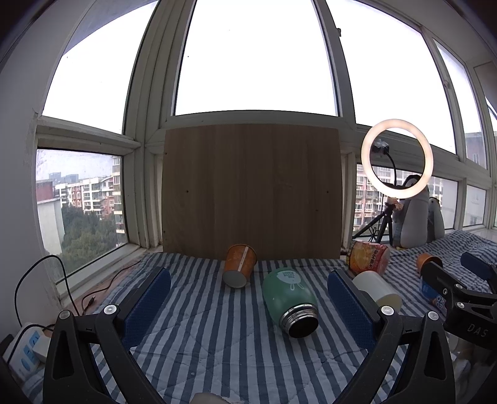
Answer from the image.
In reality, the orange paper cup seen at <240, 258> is 60 mm wide.
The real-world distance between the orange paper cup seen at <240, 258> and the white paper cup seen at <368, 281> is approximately 256 mm.
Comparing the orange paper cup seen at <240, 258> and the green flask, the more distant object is the orange paper cup.
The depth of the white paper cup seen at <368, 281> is 263 mm.
